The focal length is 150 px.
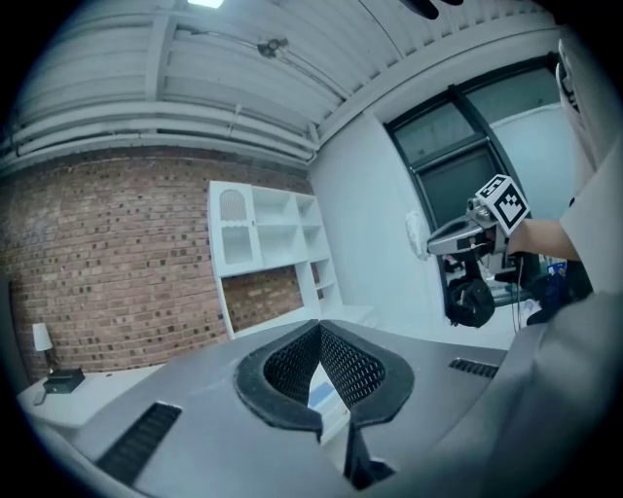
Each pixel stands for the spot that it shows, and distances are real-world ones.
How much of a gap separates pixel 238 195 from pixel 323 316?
3.902ft

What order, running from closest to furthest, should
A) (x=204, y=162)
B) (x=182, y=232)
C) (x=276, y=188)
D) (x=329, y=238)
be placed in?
(x=182, y=232) → (x=204, y=162) → (x=276, y=188) → (x=329, y=238)

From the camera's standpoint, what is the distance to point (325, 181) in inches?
69.40

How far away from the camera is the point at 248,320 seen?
3.584 ft

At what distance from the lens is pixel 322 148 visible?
175.5 centimetres

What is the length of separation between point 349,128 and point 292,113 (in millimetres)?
685

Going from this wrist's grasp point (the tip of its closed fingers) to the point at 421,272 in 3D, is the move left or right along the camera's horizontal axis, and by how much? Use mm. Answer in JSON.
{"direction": "right", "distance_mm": 898}

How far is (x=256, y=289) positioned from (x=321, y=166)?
5.443 ft

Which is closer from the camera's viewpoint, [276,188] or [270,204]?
[270,204]

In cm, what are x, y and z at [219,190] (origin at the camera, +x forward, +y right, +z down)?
(86.8, -65.5, -40.1)

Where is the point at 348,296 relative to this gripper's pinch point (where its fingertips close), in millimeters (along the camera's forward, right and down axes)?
(1520, 377, 495)

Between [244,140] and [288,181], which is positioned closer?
[244,140]

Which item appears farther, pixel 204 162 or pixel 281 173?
pixel 281 173

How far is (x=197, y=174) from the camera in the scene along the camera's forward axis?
1.030 m

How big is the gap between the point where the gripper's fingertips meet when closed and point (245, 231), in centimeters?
98.9

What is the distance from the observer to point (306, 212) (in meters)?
1.615

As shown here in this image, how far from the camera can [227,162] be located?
1.241 metres

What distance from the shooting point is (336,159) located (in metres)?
1.616

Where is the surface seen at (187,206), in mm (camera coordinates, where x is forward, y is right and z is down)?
(952, -1036, -340)

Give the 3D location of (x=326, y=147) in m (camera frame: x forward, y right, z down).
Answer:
(1.706, 0.145, -1.326)

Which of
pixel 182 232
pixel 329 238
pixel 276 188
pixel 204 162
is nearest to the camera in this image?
pixel 182 232

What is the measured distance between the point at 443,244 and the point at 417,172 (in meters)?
1.520

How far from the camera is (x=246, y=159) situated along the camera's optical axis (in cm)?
139.4

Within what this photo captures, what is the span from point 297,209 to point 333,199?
0.589 meters

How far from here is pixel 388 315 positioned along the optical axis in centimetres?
130.5

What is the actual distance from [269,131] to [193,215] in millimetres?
1009

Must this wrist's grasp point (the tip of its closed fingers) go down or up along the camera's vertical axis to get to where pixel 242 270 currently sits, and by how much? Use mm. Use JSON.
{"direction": "down", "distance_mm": 88}
